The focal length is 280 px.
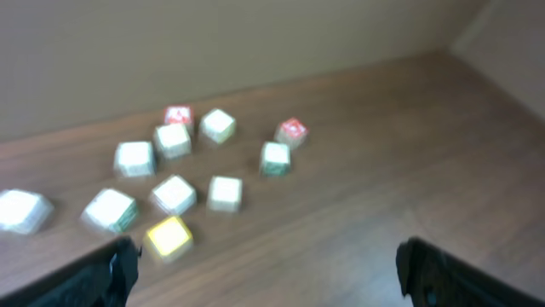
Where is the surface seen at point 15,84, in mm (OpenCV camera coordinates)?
(-270, -73, 287)

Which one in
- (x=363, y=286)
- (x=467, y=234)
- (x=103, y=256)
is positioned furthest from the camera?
(x=467, y=234)

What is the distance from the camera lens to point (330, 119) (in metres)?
0.462

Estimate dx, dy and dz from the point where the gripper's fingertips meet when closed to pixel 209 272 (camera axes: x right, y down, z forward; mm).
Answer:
(-65, 90, 192)

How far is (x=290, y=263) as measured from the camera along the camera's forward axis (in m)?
0.310

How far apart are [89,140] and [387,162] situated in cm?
42.3

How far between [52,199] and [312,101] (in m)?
0.385

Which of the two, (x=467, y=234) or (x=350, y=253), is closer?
(x=350, y=253)

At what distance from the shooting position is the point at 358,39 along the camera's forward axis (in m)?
0.508

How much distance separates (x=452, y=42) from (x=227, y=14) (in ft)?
2.113

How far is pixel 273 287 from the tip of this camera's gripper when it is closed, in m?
0.223

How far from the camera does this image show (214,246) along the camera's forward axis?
30.3 centimetres

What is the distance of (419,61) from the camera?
2.112ft

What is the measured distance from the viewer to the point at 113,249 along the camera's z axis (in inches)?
3.28

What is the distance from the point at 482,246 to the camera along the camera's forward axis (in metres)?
0.373

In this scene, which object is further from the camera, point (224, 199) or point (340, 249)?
point (340, 249)

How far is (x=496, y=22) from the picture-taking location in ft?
2.069

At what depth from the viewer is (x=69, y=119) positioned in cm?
34.8

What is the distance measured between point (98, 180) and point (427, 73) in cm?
66.5

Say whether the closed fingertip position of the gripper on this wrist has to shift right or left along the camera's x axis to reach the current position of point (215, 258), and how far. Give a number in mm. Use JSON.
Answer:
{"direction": "left", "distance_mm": 61}

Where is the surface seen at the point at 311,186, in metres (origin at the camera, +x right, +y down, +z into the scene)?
(0.052, 0.044, 0.376)

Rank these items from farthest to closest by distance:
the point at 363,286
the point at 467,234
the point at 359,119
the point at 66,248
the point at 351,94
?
the point at 351,94 > the point at 359,119 > the point at 467,234 > the point at 363,286 > the point at 66,248

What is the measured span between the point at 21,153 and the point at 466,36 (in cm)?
91.4

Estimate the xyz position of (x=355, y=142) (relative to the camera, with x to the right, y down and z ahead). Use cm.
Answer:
(13.2, -1.8, 44.2)

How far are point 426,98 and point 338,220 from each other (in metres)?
0.365

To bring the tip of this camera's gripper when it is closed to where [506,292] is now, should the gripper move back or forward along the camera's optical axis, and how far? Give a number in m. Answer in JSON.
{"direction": "back", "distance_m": 0.036}

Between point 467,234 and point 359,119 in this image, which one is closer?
point 467,234
